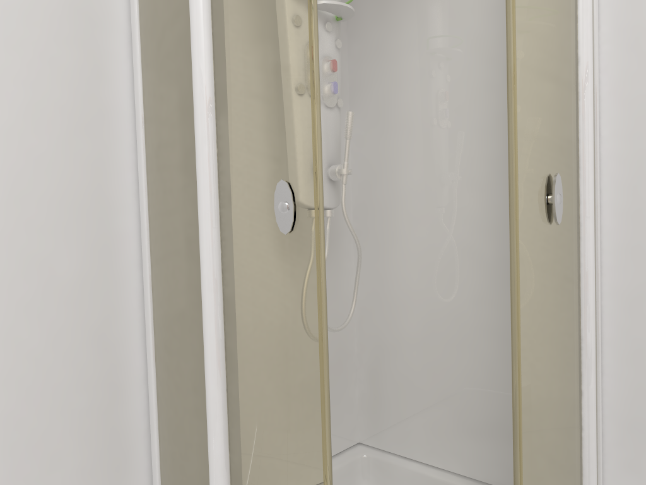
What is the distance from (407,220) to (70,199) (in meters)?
1.06

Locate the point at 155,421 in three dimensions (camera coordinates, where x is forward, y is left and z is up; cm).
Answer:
(143, 43, -46)

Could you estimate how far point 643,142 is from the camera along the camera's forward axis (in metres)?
1.43

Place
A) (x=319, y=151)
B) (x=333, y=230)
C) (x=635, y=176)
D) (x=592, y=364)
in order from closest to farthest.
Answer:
1. (x=319, y=151)
2. (x=592, y=364)
3. (x=635, y=176)
4. (x=333, y=230)

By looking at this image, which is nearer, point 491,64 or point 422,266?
point 491,64

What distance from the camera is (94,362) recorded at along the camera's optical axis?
1377mm

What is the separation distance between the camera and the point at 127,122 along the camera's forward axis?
144cm

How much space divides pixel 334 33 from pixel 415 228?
68 centimetres

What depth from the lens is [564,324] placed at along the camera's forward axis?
125 centimetres

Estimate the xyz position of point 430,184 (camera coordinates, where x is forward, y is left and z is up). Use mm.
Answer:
(1844, -354, 190)

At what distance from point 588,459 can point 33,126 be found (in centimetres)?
150

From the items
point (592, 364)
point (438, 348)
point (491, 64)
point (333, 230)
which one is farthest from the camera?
point (333, 230)

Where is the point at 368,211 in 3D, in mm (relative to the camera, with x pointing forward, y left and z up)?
(2023, -163, 111)

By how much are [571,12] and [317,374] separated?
0.97 meters

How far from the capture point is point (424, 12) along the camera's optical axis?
1.82m

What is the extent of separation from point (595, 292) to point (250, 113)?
100cm

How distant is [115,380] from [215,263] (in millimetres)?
483

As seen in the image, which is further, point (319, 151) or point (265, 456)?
point (265, 456)

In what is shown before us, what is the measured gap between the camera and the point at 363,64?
2.00 metres

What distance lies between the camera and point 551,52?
119 cm

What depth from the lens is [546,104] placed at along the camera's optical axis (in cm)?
118

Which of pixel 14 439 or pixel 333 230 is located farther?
pixel 333 230

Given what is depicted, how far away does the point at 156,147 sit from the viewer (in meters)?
1.34
